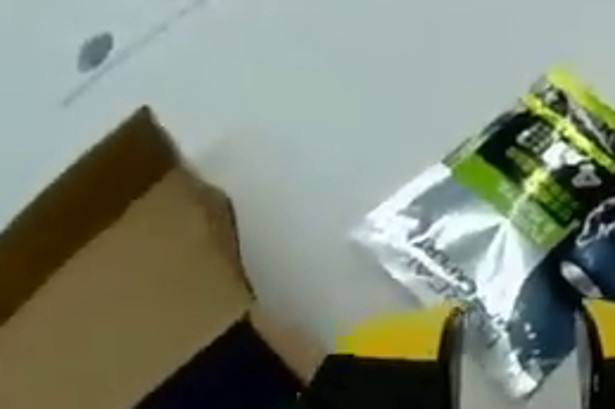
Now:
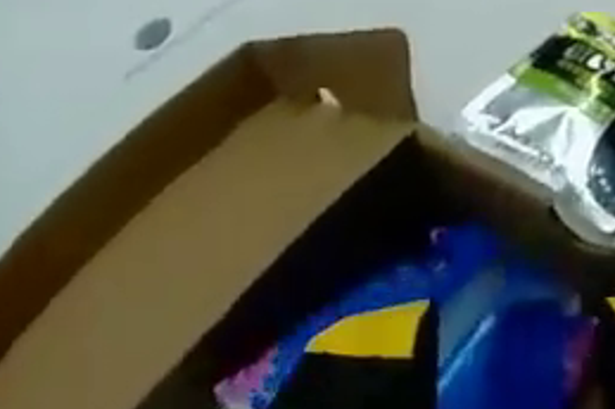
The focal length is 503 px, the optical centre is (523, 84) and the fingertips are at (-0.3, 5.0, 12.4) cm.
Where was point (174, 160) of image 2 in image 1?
[93, 217]
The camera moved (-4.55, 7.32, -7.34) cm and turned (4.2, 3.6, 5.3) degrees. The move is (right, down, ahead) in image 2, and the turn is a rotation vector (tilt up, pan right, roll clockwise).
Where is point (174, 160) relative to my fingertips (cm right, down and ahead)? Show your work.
Same point in image 1: (93, 217)
Lens distortion: too large to triangulate
Depth: about 23.6 cm
Right of the camera: about -20.1 cm
Down from the camera: about 4.4 cm
From the fingertips = (right, down, depth) - fingertips = (-20.1, 4.4, 23.6) - (-0.3, 5.0, 12.4) = (-19.8, -0.6, 11.2) cm
Is that point where the fingertips would close? no
